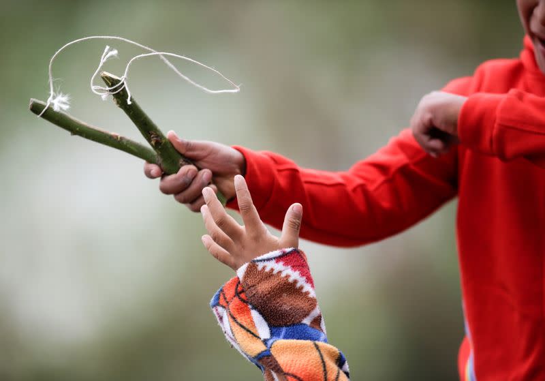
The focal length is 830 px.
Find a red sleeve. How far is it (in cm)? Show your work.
Pixel: (355, 190)
Endpoints: (230, 206), (455, 176)
Size in pixels = √((455 − 230)² + (206 − 176)²) = 227 px
Physical size ≈ 32.1 cm
Depth = focal length × physical size ÷ size in pixels = 830 × 32.1 ÷ 227 = 117.4 cm
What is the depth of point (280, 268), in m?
0.850
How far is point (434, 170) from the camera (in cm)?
118.8
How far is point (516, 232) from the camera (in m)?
1.074
